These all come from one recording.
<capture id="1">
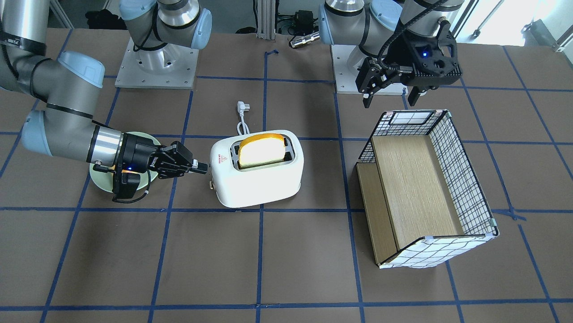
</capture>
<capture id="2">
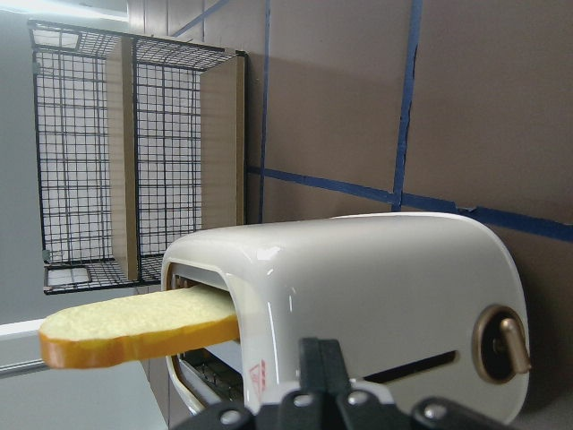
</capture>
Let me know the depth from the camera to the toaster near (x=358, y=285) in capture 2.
18.2 cm

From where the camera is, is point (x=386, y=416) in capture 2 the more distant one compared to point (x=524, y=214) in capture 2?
No

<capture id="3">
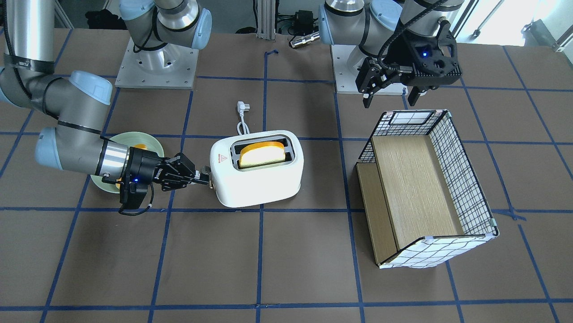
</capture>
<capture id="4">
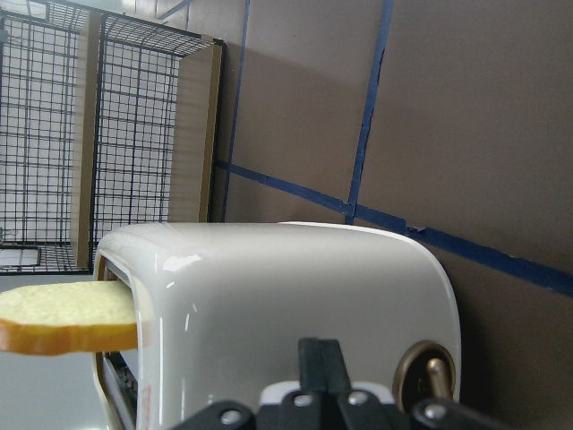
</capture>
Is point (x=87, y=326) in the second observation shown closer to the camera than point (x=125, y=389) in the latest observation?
Yes

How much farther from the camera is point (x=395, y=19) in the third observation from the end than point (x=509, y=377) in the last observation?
11.6 cm

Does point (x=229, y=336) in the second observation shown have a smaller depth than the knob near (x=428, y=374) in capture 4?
No

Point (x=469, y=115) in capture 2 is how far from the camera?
27.0 cm

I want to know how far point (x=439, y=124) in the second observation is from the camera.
29.1 cm

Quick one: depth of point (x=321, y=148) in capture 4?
34.7 cm

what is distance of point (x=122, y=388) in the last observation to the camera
24.8 cm

